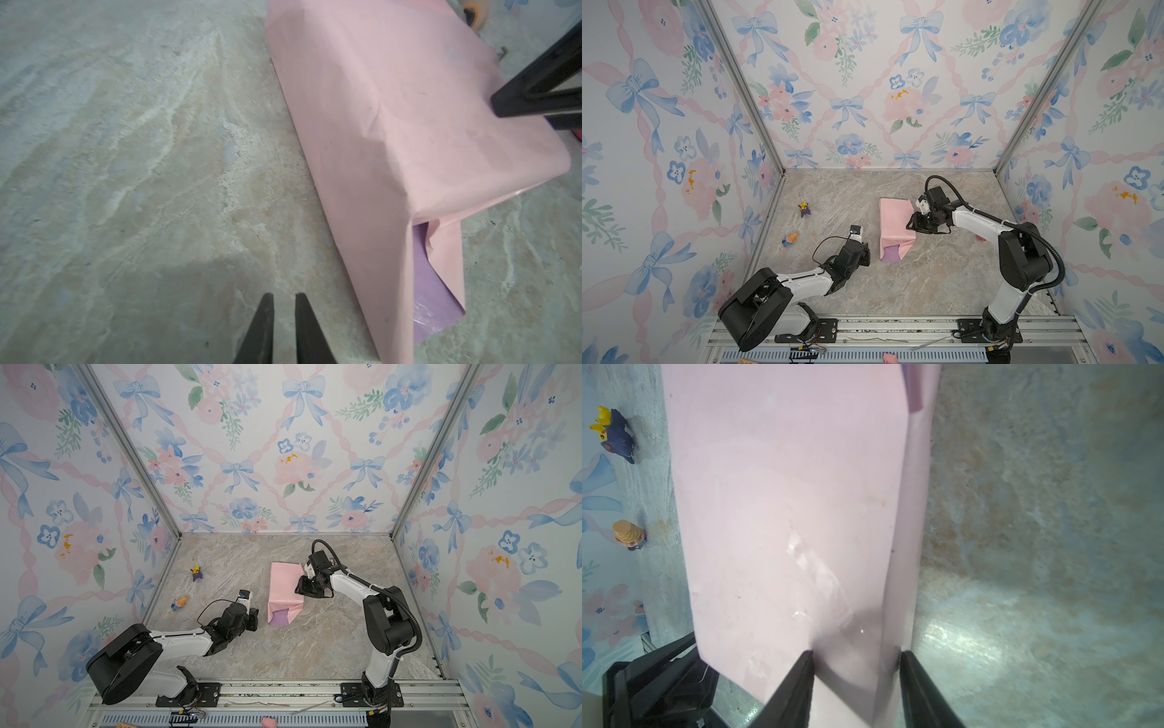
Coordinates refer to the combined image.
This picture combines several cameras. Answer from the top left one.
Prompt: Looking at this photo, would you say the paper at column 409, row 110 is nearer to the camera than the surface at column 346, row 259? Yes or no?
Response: yes

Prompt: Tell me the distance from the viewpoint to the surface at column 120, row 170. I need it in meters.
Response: I'd estimate 0.141 meters.

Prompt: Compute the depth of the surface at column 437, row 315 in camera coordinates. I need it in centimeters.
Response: 14.5 centimeters, roughly.

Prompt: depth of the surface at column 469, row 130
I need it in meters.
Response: Roughly 0.112 meters.

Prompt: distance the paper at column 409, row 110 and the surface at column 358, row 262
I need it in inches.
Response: approx 3.3 inches

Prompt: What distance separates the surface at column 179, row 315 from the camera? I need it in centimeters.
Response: That's 11.5 centimeters.

